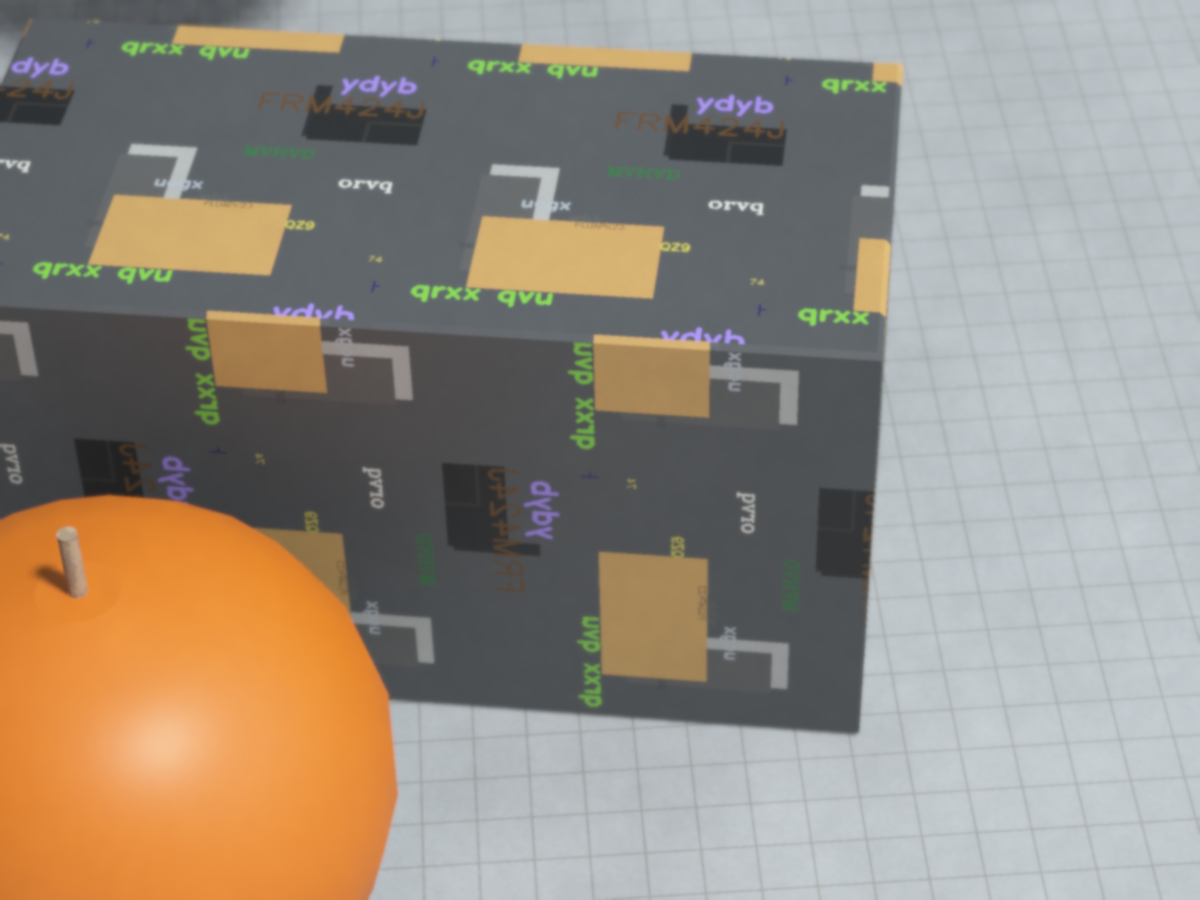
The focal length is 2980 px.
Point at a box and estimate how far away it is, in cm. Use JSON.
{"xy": [474, 343], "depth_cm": 40.2}
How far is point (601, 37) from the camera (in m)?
0.582
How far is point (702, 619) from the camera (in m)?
0.434
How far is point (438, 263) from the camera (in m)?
0.412
